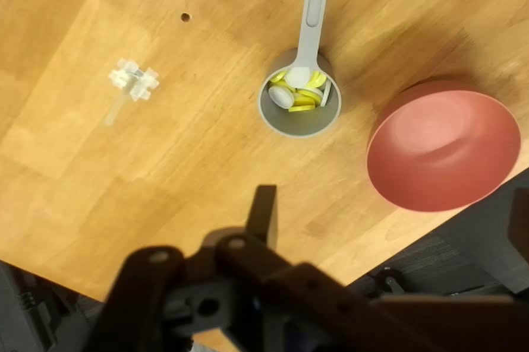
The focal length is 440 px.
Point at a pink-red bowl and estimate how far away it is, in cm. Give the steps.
Location: (444, 140)
Opposite edges: (415, 210), (469, 88)
Apparent span = √((469 − 415)² + (210 − 88)²) = 133 px
True span ≈ 15.9 cm
Depth = focal length × true span ÷ apparent span = 440 × 15.9 ÷ 133 = 52.6 cm
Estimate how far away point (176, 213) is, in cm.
62.2
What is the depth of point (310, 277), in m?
0.094
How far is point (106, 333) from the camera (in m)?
0.083
